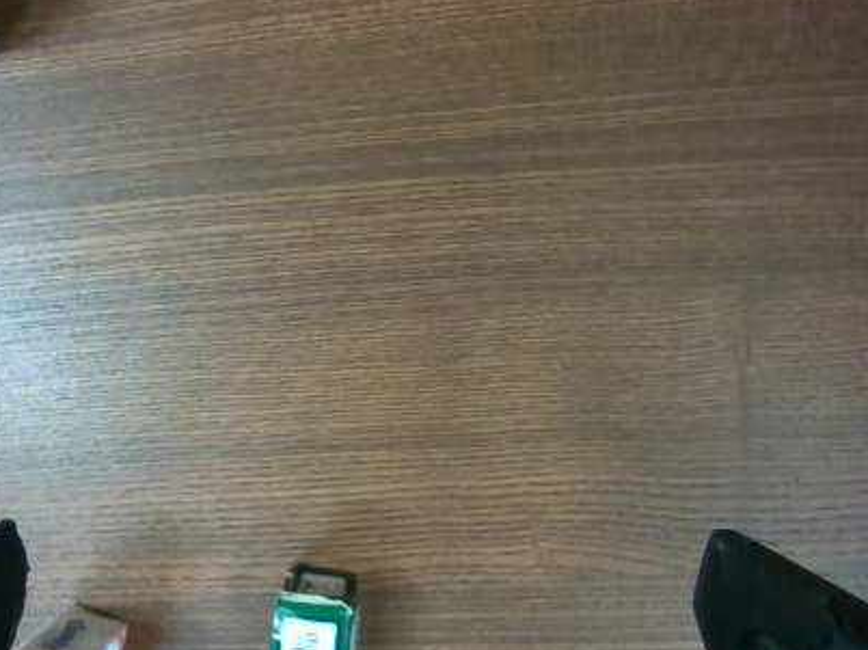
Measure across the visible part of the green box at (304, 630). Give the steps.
Physical size ≈ 2.7 cm
Edges: (273, 628), (355, 635)
Apparent size = sqrt((355 - 273)^2 + (635 - 628)^2) = 82 px
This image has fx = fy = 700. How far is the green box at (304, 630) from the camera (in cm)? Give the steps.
Distance from the camera = focal length * physical size / apparent size = 700 * 2.7 / 82 = 23.0 cm
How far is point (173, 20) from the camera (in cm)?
27.2
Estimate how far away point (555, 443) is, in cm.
25.3
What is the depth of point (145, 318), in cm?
26.8
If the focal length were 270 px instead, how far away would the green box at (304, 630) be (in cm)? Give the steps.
Distance from the camera = focal length * physical size / apparent size = 270 * 2.7 / 82 = 8.9 cm
